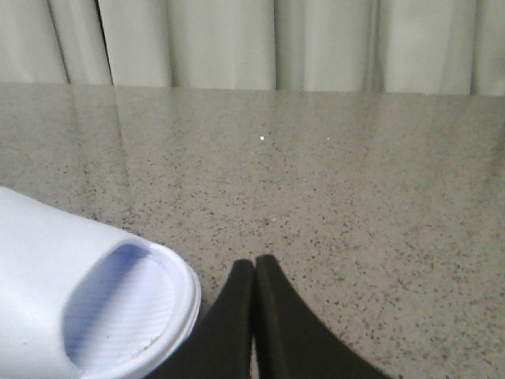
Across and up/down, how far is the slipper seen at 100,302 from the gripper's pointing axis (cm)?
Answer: left by 7.1 cm, down by 4.4 cm
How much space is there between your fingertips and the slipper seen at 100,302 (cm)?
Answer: 9.7 cm
